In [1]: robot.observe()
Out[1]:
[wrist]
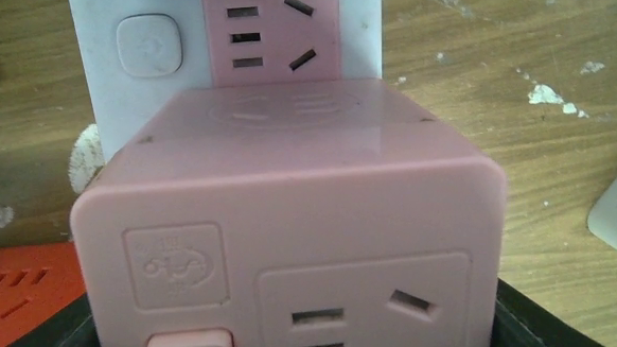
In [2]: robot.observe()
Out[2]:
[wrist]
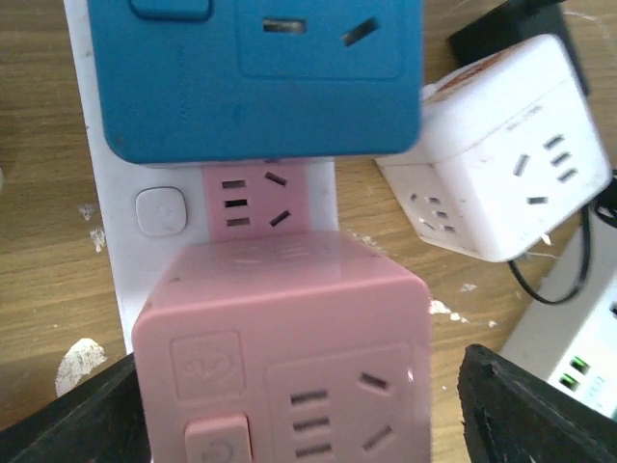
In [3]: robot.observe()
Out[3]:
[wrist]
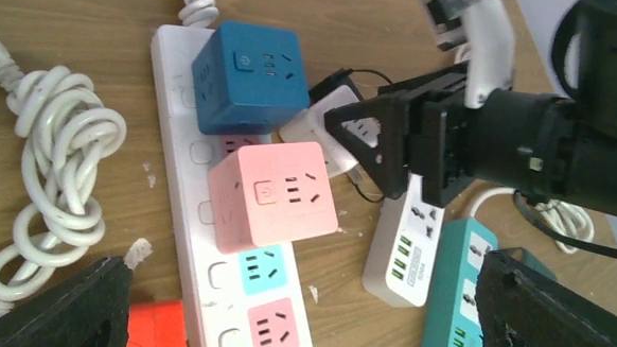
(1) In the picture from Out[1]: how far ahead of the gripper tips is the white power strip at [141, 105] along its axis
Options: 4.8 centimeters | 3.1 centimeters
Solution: 4.8 centimeters
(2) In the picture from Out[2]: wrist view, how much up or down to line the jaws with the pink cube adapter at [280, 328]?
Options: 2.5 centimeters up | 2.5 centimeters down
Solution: 2.5 centimeters up
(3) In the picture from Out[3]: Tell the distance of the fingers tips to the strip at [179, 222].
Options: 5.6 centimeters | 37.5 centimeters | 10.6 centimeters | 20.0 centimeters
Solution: 20.0 centimeters
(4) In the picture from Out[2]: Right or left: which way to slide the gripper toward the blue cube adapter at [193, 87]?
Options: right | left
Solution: left
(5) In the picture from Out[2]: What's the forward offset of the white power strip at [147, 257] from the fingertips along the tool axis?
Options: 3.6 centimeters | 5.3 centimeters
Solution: 3.6 centimeters
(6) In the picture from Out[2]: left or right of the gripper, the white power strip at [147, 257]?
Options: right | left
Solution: left
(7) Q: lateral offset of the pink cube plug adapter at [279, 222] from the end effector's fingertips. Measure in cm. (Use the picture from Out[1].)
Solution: 0.4 centimeters to the left
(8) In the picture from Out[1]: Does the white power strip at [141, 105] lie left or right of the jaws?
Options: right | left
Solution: left
